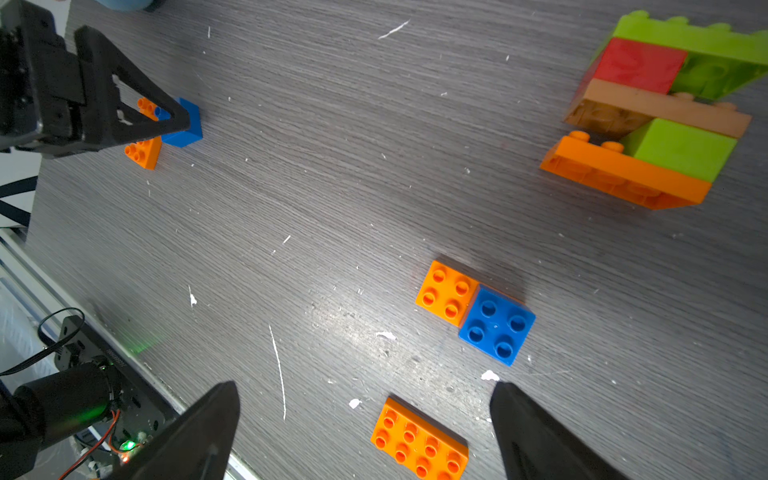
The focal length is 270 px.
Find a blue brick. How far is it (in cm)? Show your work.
Location: (500, 321)
Edges: (482, 350), (509, 297)
Size in the image = √((509 - 482)² + (350 - 297)²) = 59 px
Physical size ≈ 3.3 cm
Distance from the camera = focal length · physical size / size in the image = 270 · 3.3 / 59 = 15.1 cm
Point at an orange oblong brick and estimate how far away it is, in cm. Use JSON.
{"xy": [644, 184], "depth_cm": 12.9}
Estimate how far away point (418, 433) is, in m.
0.191
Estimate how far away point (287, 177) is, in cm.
23.5
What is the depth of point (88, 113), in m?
0.166
